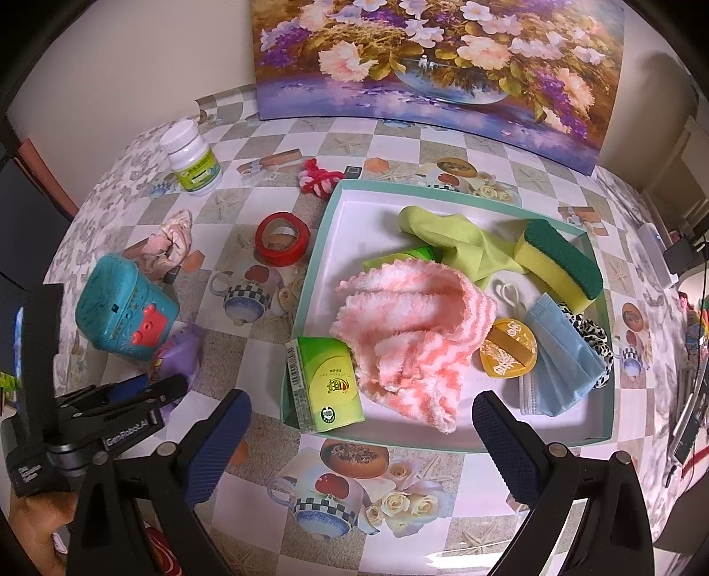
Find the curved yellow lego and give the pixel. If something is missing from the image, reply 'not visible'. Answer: not visible
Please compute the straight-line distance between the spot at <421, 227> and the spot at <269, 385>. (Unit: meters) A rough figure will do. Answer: 0.18
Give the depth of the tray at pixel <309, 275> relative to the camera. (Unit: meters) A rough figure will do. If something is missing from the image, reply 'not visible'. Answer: 0.22
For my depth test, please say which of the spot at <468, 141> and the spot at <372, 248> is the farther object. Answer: spot at <468, 141>
